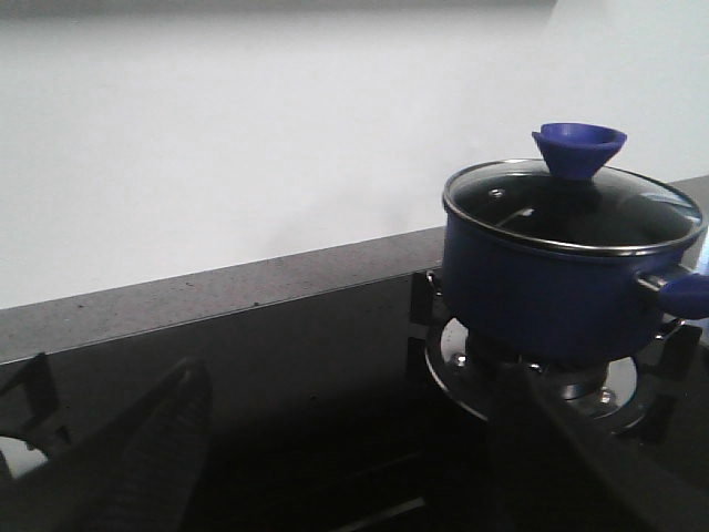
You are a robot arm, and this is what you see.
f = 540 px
please estimate depth for the lid at x=668, y=221
A) 25.1 inches
B) 13.1 inches

B)

How far to the side of the end effector does the lid at x=668, y=221 lie?
A) right: 7.6 inches
B) left: 7.6 inches

A)

